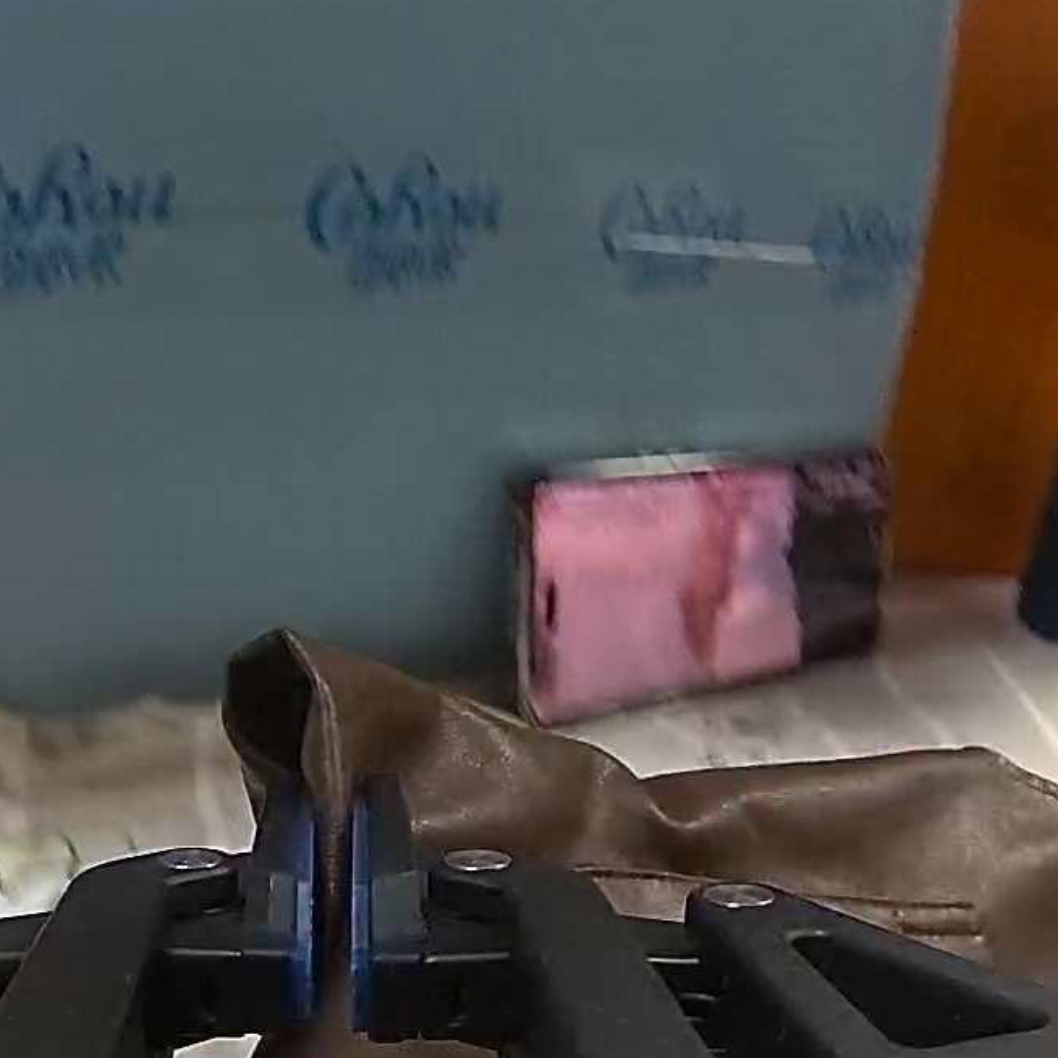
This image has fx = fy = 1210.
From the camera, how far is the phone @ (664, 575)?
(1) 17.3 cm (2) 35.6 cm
(2)
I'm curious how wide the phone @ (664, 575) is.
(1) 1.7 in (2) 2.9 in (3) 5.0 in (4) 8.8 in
(2)
